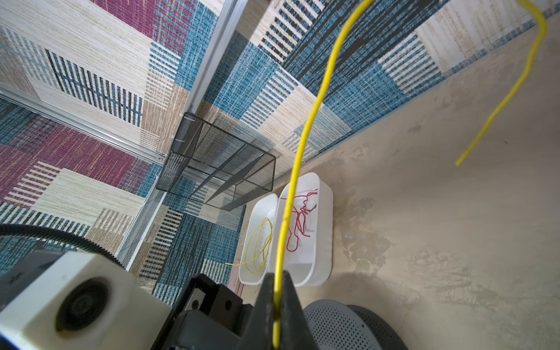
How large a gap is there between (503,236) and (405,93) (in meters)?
0.315

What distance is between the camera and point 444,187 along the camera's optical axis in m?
0.308

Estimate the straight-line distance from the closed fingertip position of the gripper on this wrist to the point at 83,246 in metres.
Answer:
0.094

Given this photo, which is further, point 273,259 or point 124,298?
point 273,259

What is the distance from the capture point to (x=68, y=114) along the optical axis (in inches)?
27.19

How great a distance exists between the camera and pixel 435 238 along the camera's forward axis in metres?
0.291

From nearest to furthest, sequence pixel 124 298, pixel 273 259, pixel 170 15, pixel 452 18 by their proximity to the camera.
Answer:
pixel 124 298, pixel 452 18, pixel 170 15, pixel 273 259

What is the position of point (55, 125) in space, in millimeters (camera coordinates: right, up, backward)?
(-780, 157, -691)

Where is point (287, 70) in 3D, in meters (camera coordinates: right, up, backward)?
(0.025, 0.219, -0.451)

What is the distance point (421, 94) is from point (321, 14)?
0.256m

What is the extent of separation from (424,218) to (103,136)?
3.312 ft

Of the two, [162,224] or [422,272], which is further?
[162,224]

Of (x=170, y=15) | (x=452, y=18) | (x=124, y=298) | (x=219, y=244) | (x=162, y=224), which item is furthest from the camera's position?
(x=219, y=244)

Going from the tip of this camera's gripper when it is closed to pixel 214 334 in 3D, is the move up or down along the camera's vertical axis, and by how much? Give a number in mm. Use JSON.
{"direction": "down", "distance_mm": 42}

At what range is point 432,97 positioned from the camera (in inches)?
15.03

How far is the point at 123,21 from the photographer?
0.404m

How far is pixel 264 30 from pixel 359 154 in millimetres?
329

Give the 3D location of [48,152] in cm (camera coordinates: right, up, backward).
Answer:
(-76.5, 6.5, -65.9)

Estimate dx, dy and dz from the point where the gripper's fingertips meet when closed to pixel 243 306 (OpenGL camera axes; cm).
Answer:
(-2.8, -5.8, -7.7)

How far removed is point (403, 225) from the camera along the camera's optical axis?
13.16 inches

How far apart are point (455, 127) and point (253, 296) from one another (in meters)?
0.626

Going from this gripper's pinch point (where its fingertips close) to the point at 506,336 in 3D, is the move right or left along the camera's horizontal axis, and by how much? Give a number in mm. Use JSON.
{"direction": "right", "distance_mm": 245}

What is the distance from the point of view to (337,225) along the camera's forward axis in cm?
44.8

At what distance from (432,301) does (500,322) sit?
62 mm

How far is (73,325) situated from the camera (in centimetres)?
8.6

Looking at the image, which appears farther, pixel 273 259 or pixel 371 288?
pixel 273 259

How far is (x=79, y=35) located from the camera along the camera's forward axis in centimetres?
44.0
